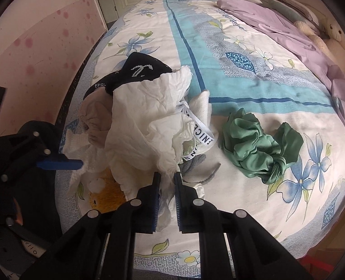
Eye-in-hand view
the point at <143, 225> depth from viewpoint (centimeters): 6.4
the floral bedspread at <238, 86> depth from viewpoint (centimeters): 23.6
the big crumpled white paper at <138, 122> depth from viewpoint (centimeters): 11.5
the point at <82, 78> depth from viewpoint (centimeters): 31.0
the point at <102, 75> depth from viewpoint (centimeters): 27.9
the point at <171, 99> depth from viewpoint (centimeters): 12.3
